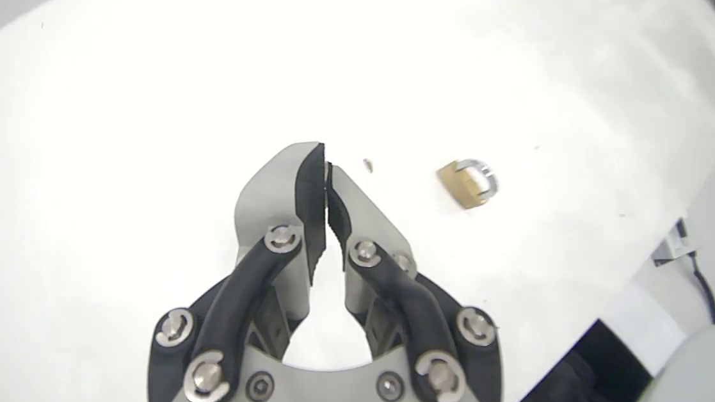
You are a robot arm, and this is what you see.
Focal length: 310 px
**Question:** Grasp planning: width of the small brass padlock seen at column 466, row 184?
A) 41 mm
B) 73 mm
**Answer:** A)

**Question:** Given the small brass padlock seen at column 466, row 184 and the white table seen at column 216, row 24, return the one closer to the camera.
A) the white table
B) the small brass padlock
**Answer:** B)

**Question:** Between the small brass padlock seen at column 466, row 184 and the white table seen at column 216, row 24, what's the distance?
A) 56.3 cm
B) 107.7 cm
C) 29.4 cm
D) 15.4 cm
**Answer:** C)

